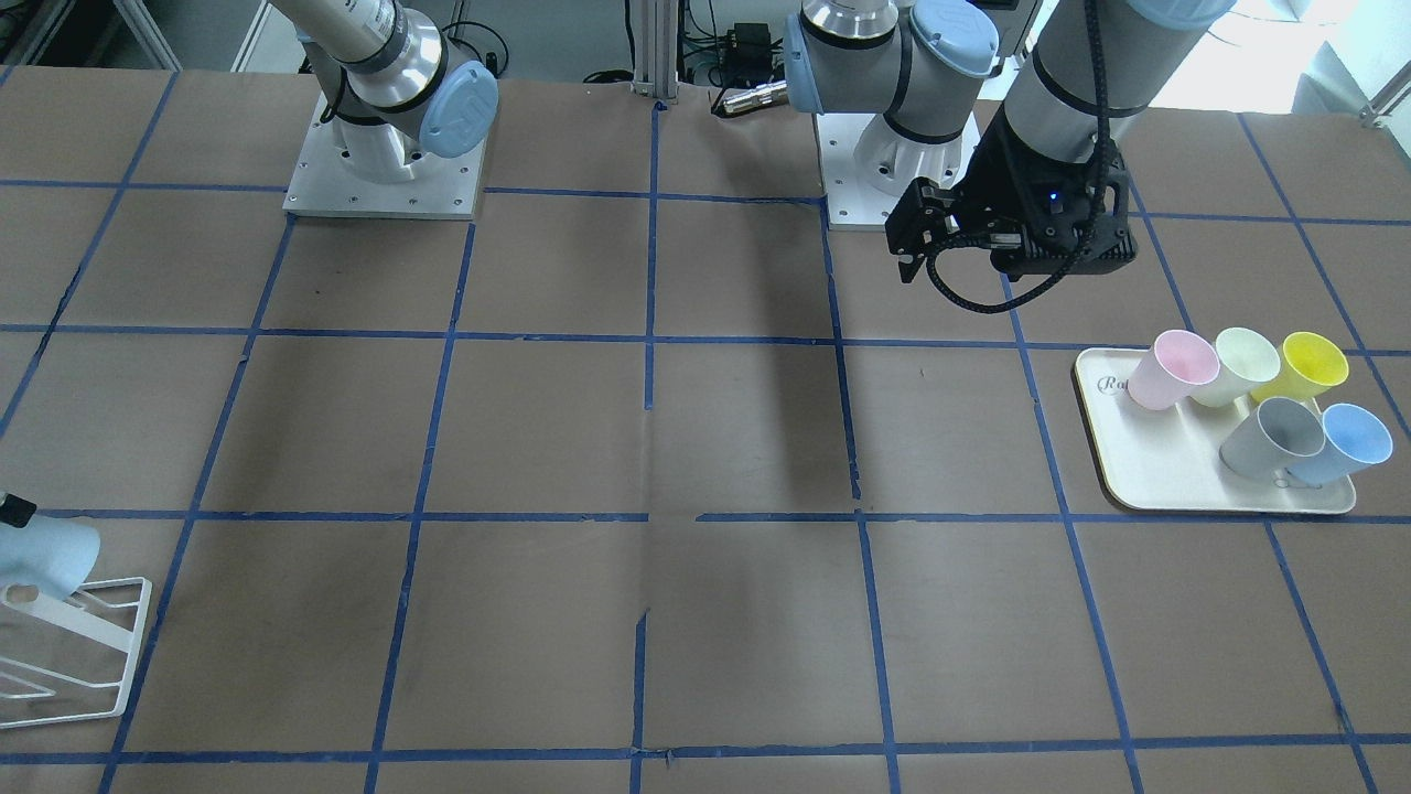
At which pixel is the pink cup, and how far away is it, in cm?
(1178, 362), 93.3 cm
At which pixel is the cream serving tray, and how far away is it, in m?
(1166, 460), 0.916 m
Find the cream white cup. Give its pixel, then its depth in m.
(1247, 358), 0.932 m
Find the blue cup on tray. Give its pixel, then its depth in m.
(1355, 440), 0.881 m
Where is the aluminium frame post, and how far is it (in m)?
(656, 22), 1.091 m
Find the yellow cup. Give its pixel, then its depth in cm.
(1310, 365), 93.3 cm
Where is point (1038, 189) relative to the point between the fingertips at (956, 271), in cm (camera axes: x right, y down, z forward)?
-0.1, -2.4, -16.2
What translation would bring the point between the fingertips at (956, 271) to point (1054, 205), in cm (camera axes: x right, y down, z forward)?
0.8, -1.3, -16.5
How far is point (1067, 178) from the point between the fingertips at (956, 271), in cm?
17.3
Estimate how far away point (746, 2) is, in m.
2.400
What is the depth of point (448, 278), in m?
1.001
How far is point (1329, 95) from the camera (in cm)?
244.8
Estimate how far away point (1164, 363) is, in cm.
92.7
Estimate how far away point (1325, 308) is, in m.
1.047
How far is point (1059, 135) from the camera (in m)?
0.452
